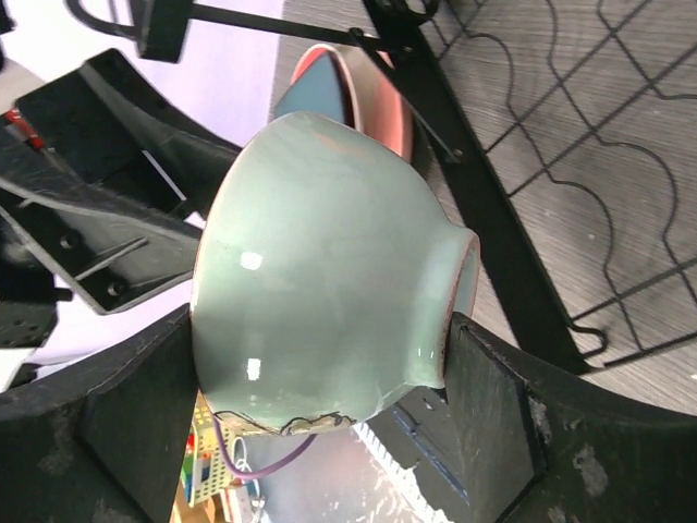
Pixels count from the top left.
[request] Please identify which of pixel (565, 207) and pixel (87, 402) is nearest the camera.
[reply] Pixel (87, 402)
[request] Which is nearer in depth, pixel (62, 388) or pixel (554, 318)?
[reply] Pixel (62, 388)
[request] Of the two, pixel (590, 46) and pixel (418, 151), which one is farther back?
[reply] Pixel (418, 151)
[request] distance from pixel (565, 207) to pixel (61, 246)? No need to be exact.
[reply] 28 cm
